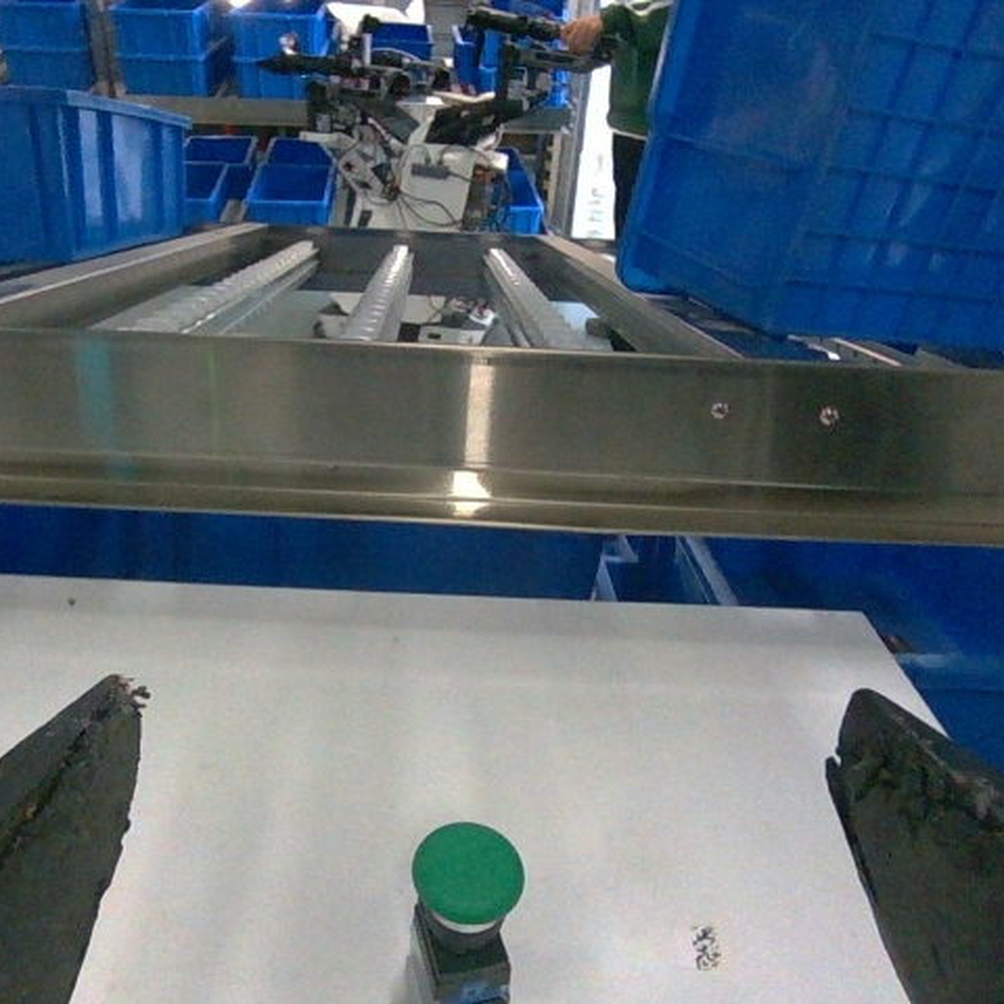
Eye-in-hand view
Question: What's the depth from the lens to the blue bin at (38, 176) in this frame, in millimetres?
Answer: 876 millimetres.

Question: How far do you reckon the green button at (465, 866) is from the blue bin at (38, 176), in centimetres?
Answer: 86.3 centimetres.

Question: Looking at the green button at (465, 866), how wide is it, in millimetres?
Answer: 38 millimetres.

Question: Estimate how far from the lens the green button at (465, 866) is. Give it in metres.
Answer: 0.285 metres.

